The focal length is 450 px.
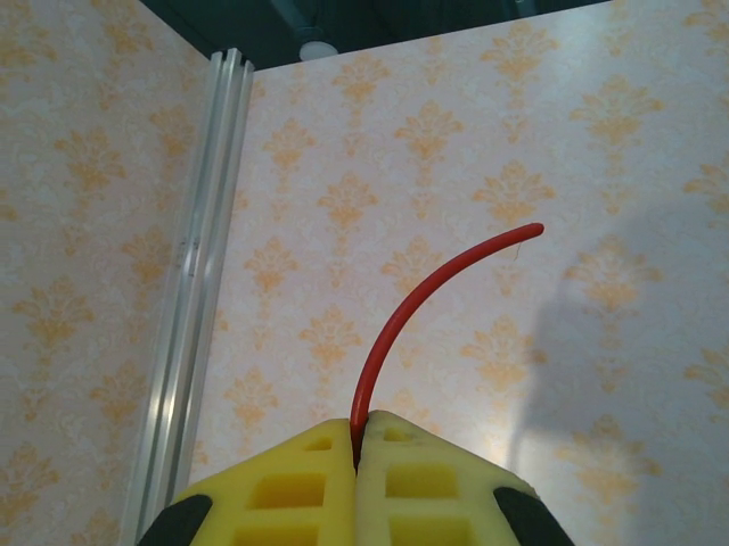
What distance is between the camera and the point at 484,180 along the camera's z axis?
360 millimetres

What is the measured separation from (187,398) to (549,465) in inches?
12.36

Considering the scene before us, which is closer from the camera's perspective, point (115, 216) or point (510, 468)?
point (510, 468)

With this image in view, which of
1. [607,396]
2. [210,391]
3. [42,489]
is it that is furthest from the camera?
[210,391]

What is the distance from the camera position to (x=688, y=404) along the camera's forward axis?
0.913 ft

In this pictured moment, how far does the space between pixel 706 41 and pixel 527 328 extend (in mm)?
236

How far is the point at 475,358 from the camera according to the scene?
1.102ft

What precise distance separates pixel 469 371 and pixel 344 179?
0.203 meters

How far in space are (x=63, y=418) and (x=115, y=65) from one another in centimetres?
28.8

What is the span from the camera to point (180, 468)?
41.0cm

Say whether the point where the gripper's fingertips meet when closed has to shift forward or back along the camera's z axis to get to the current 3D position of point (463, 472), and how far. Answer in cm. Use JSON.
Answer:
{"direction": "back", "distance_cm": 2.5}

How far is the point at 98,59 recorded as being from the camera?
1.176 feet

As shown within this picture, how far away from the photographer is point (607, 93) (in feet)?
1.091

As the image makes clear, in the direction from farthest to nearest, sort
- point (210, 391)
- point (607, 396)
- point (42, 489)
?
1. point (210, 391)
2. point (42, 489)
3. point (607, 396)

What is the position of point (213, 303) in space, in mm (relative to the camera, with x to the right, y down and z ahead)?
(-143, 29, 440)

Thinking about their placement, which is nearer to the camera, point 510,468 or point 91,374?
point 510,468

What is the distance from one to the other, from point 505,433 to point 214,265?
300 mm

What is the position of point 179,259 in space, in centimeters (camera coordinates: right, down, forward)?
(-17.3, -1.4, 43.0)

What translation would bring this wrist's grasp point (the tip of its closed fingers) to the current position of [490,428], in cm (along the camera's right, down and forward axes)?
(9.4, 7.7, 22.8)

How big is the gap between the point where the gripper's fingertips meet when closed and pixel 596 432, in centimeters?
26.5

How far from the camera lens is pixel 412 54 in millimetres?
407

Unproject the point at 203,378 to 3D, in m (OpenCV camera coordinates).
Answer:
(-0.149, 0.100, 0.428)

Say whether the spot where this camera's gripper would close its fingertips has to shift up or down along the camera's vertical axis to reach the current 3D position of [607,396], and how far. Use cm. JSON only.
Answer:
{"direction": "down", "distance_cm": 4.7}

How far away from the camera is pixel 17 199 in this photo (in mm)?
310

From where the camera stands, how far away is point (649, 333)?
0.964 ft

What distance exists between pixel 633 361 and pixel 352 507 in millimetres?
299
